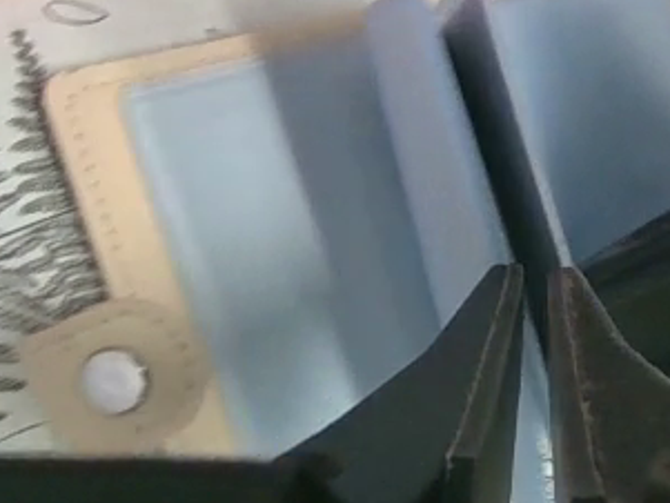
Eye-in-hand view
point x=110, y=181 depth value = 186 mm
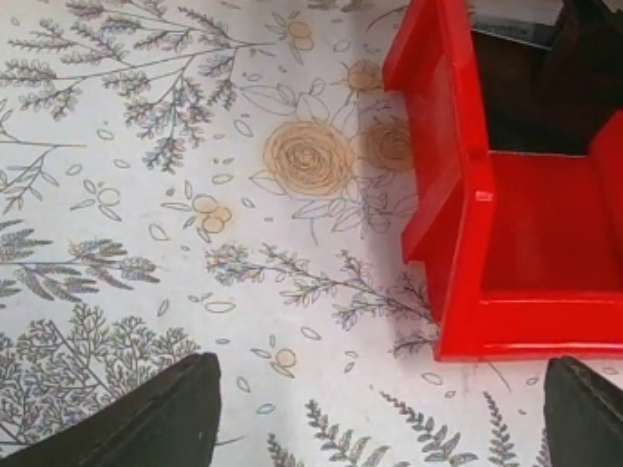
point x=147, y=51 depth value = 355 mm
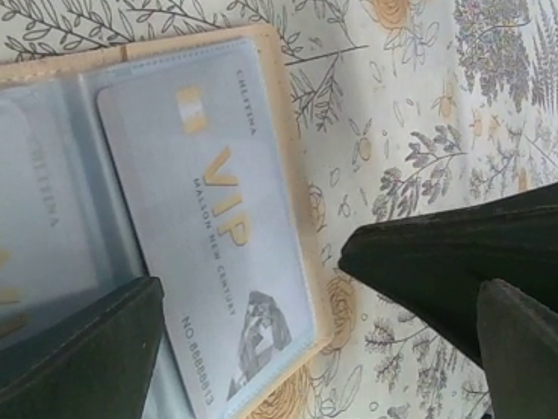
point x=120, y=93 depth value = 148 mm
